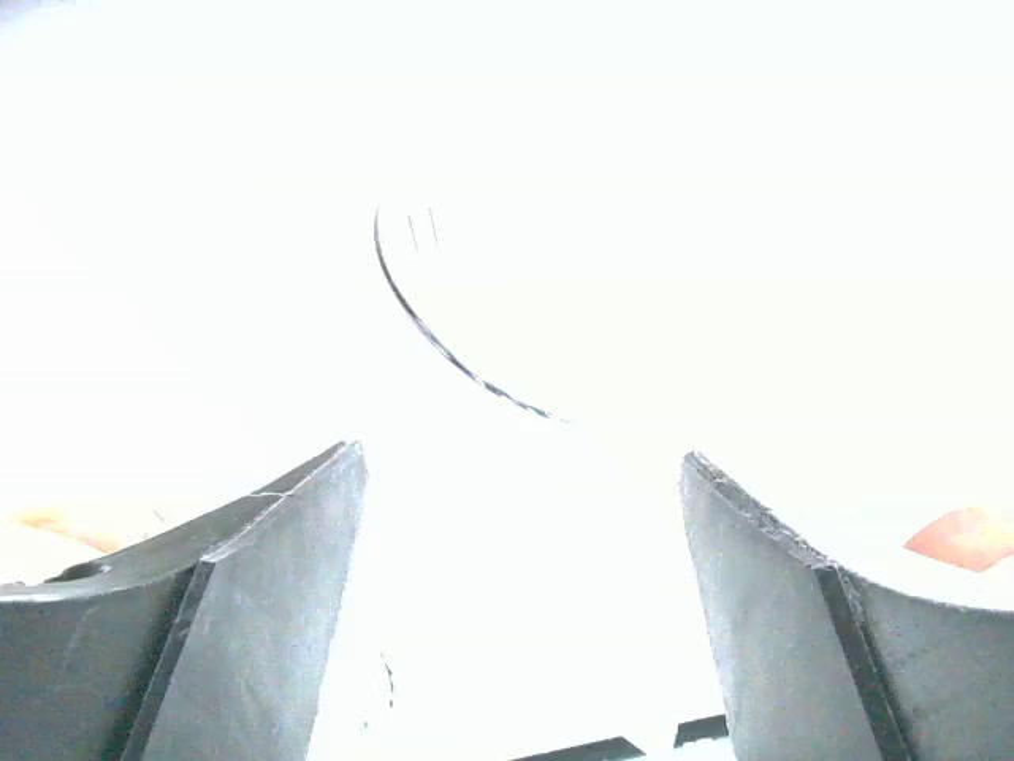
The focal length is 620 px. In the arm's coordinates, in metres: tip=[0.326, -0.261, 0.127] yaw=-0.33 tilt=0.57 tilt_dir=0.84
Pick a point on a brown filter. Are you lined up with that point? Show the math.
Brown filter: at (973, 538)
Where the gripper would land: (456, 339)
Gap right in the image ≈ 0.177 m
Gap up in the image ≈ -0.065 m
Image right, in the arm's axes = (cos(yaw), sin(yaw)) = (cos(-0.33), sin(-0.33)) = (0.946, -0.324)
Image up, in the arm's axes = (-sin(yaw), cos(yaw)) = (0.324, 0.946)
Move = gap right · image right + gap up · image up = 0.177 · (0.946, -0.324) + (-0.065) · (0.324, 0.946) = (0.146, -0.119) m
Goal = tip + move = (0.326, -0.261) + (0.146, -0.119) = (0.472, -0.380) m
Distance to move = √(0.146² + (-0.119)²) = 0.188 m
Lined up (within 0.02 m)? 0.188 ≥ 0.02, so no
